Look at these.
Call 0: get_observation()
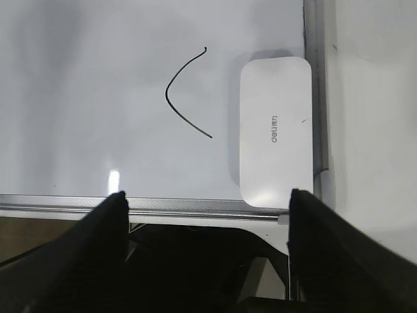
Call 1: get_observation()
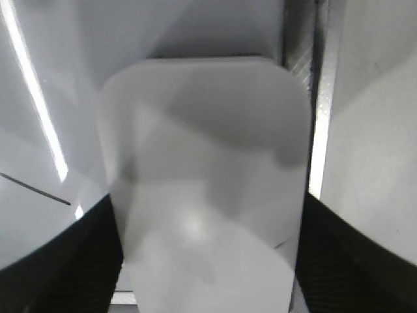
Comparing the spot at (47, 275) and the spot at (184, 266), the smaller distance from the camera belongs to the spot at (47, 275).
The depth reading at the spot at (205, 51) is 11 cm.
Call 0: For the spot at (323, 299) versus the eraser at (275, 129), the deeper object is the eraser at (275, 129).
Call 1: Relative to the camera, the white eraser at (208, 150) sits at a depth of 9 cm.
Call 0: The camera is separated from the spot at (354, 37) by 29 cm.
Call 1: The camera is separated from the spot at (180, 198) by 10 cm.
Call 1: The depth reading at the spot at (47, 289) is 6 cm.
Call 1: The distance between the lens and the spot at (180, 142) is 9 cm.
